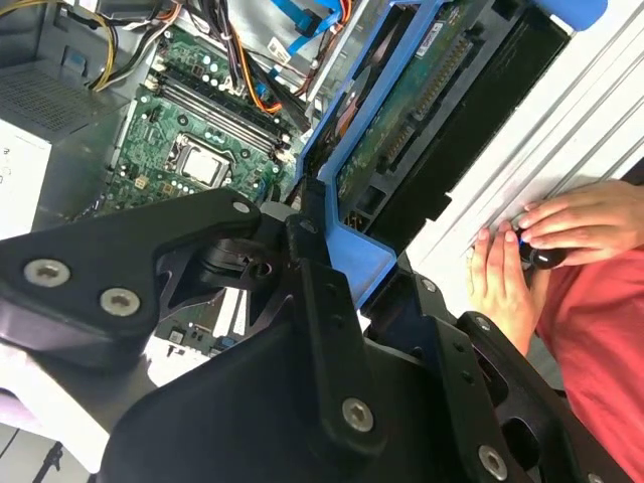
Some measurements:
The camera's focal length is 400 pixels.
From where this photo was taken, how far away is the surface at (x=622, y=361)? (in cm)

57.1 cm

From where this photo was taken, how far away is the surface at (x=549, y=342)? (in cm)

73.1 cm

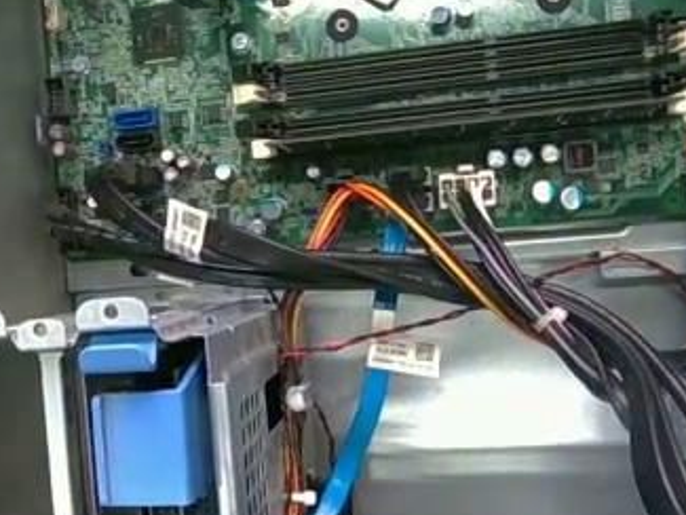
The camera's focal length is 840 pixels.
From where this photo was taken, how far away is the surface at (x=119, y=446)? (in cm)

18.5 cm

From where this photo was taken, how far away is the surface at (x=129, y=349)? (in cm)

18.0 cm

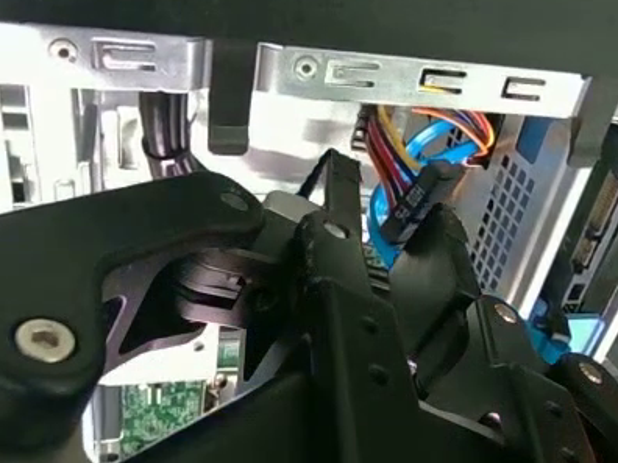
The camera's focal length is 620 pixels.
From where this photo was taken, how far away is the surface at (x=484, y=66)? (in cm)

14.3 cm

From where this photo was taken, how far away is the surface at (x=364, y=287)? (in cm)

10.6 cm

